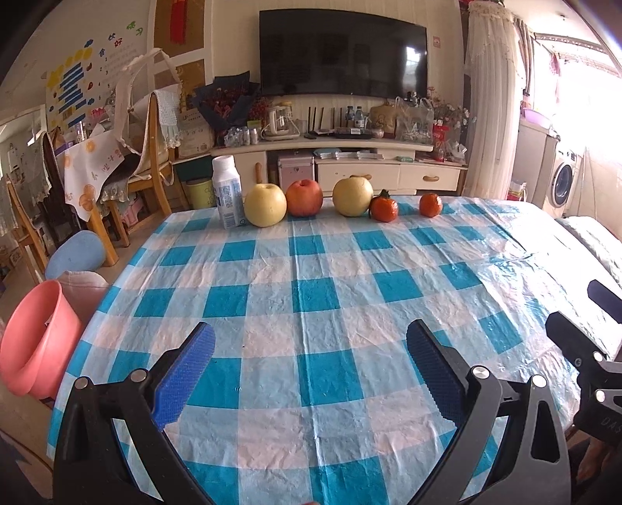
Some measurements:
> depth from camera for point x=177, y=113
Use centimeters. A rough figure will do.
116
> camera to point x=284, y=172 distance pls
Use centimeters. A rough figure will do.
136
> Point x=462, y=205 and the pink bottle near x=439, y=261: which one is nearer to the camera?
Not in view
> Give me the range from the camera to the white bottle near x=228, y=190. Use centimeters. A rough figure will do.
40
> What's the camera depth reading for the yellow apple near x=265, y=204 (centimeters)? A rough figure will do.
41
